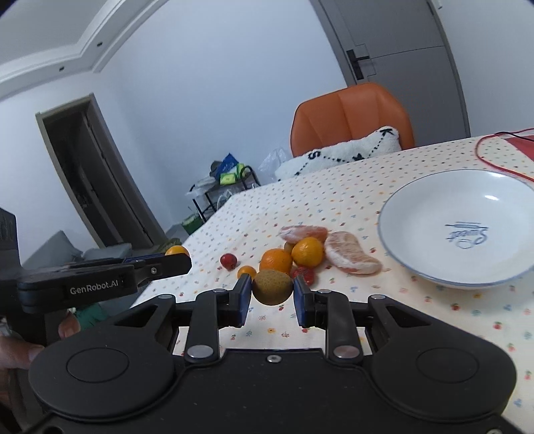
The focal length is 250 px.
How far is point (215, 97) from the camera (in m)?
1.922
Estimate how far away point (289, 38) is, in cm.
148.8
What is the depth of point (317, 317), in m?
0.094
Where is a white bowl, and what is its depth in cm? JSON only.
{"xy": [459, 228], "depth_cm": 22.8}
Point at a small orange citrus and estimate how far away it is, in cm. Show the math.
Location: (306, 253)
Opposite edges: (293, 248), (323, 255)
Size in the image = sqrt((323 - 293)^2 + (255 - 248)^2) = 31 px
Real size: about 3.6 cm
Depth = focal length * real size / size in the image = 250 * 3.6 / 31 = 29.0 cm
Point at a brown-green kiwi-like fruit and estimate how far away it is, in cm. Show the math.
Location: (271, 285)
Opposite edges: (272, 269), (272, 305)
Size in the image = 305 - 269 = 36 px
Real size: about 2.0 cm
Depth = focal length * real size / size in the image = 250 * 2.0 / 36 = 13.9 cm
